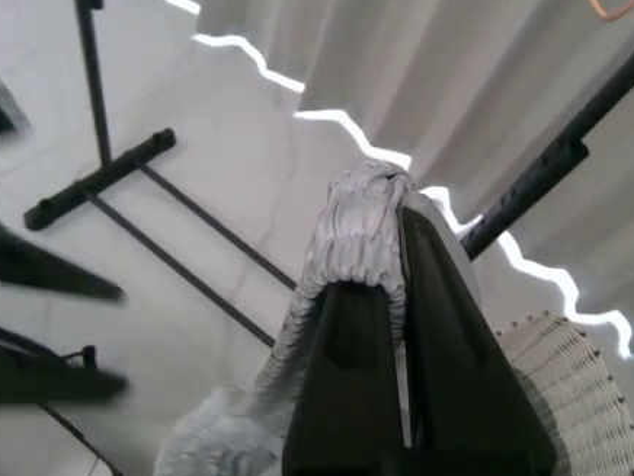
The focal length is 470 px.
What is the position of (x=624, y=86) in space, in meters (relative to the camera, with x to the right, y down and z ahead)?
(0.295, -0.145, 0.426)

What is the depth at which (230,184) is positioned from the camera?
1242 millimetres

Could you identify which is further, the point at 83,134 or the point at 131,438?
the point at 83,134

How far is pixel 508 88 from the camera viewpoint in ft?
3.55

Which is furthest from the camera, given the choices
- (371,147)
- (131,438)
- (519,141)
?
(371,147)

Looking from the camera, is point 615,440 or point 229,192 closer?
point 615,440

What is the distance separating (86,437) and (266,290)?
45.0 cm

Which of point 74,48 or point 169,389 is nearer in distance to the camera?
point 169,389

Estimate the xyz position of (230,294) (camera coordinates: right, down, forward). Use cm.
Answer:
(-19.2, 12.8, 107.5)

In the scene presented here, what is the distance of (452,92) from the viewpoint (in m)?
1.18

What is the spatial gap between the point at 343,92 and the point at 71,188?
30.34 inches

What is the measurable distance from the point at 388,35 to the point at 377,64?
0.09 metres

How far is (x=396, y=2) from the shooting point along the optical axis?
113.2cm

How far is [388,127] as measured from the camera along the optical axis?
135.8cm

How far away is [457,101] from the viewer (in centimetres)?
117.7

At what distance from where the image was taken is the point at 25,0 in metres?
1.39

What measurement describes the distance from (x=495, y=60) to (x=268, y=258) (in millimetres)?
708

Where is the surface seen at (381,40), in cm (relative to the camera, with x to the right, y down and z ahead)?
(17.3, -52.0, 121.9)

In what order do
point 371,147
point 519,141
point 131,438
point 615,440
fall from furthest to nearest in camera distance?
point 371,147 → point 519,141 → point 131,438 → point 615,440

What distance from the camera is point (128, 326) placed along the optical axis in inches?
38.59

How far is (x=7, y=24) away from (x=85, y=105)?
0.36 meters

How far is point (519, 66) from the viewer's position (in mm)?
1037

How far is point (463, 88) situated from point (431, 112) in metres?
0.13
